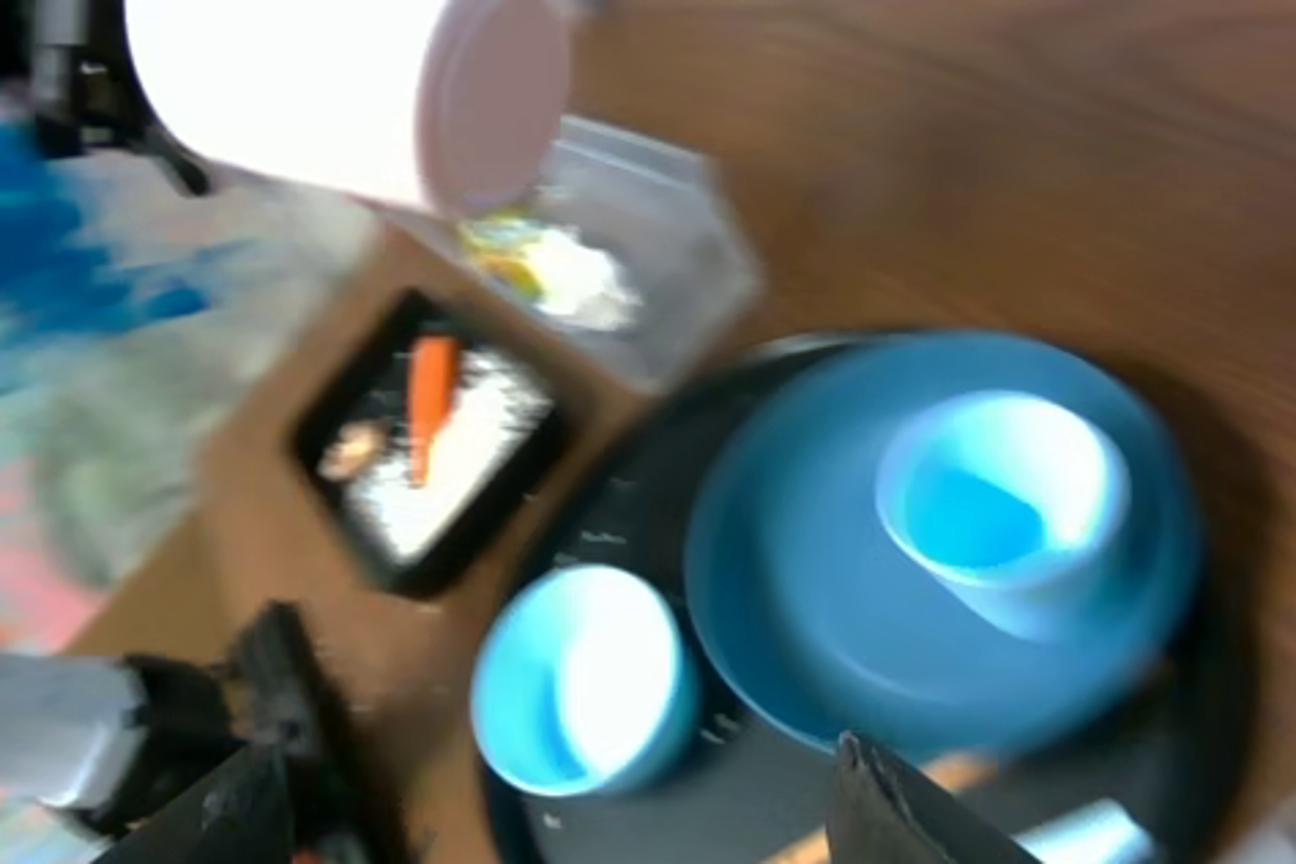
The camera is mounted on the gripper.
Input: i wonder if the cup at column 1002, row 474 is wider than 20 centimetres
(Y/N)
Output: N.
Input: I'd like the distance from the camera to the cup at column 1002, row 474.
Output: 35.3 centimetres.
